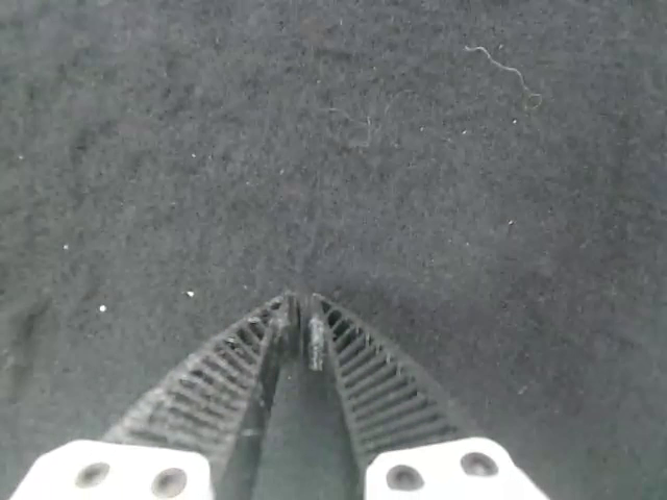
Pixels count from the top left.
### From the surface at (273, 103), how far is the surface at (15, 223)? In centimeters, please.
About 9.4 centimeters, straight-line.

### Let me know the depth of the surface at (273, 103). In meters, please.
The depth is 0.161 meters.

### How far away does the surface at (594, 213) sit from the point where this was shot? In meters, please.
About 0.157 meters.

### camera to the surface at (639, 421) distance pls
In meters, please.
The surface at (639, 421) sits about 0.149 meters away.

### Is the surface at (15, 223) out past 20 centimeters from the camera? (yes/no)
No

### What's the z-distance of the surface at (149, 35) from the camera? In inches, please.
Its depth is about 6.3 inches.

